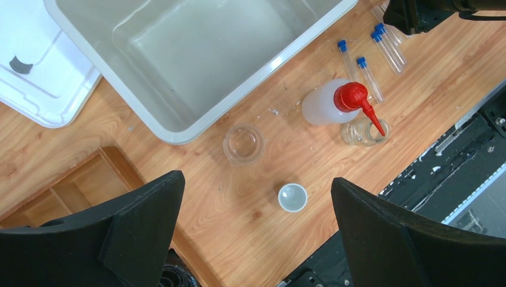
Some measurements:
### How broad is the tiny white cup?
5 cm

### How far is the red nozzle at pixel 350,95 from the test tube at pixel 361,61?
18 cm

### Need depth of the bottle at pixel 332,103 from the camera.
32 cm

### What's the depth to the red nozzle at pixel 350,95?
29 cm

